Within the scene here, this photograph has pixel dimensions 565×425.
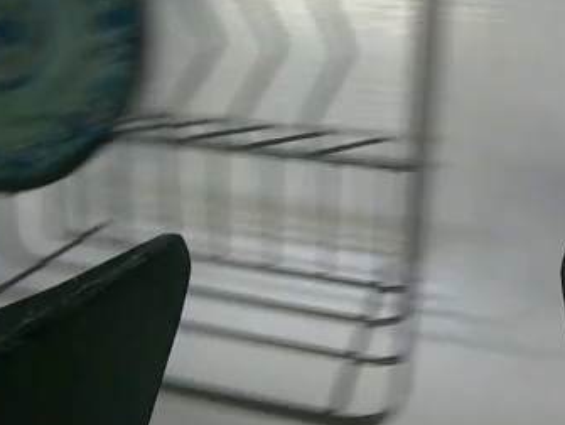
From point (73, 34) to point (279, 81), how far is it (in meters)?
0.104

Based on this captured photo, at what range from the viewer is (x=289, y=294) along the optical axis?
0.381 metres

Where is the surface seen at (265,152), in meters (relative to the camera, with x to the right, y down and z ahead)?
(-0.008, -0.032, 0.360)

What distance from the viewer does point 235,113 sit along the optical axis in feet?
1.192

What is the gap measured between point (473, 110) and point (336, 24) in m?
0.081

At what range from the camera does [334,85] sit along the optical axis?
0.335 meters

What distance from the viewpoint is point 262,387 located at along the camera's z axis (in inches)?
15.93

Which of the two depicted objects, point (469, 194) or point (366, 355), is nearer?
point (469, 194)

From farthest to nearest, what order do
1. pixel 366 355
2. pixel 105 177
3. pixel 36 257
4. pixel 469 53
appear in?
pixel 36 257 > pixel 105 177 > pixel 366 355 > pixel 469 53

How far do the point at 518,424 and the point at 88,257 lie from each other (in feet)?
0.892

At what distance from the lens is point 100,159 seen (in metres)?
0.408

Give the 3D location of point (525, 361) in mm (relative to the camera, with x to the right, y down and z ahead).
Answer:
(125, 78, 332)

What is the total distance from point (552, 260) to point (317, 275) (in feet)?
0.415

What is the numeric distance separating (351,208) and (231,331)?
0.111m

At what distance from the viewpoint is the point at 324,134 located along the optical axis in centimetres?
34.4

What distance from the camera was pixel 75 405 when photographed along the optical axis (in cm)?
10.9

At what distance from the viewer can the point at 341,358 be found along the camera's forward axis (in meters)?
0.378

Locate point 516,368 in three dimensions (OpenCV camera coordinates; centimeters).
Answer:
(12.1, 8.2, 33.5)

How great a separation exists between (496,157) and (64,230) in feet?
0.881

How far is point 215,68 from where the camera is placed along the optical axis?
362 millimetres

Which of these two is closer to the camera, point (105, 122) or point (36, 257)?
point (105, 122)

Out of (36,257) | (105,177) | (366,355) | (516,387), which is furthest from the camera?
(36,257)

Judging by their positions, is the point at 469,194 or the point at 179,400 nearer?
the point at 469,194
